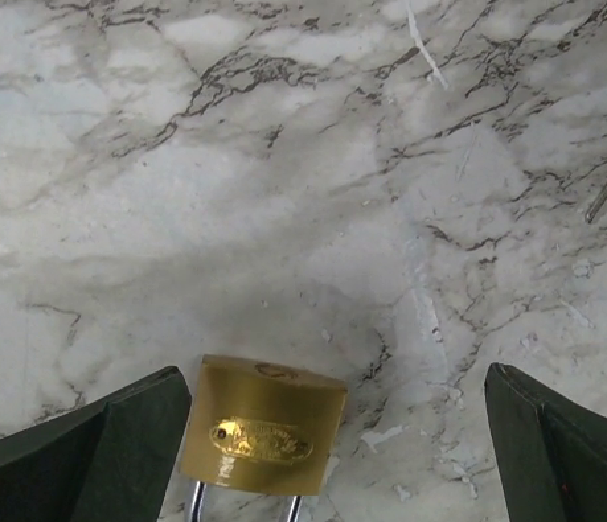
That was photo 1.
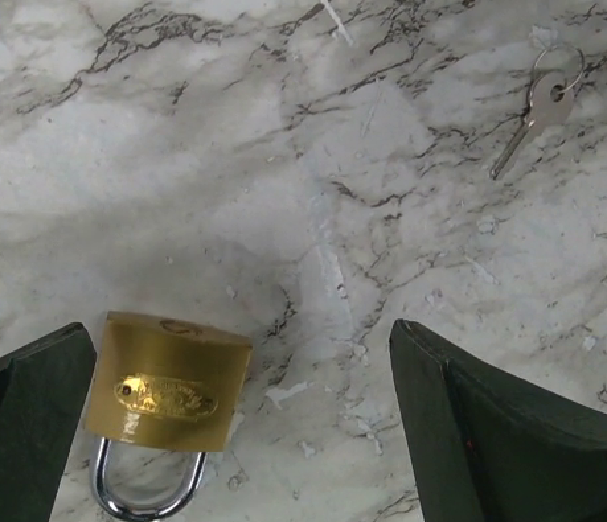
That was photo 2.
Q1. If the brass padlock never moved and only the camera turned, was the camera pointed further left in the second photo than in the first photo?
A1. No

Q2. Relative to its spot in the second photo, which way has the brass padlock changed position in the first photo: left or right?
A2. Right

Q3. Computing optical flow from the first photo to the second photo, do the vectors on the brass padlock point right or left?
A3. Left

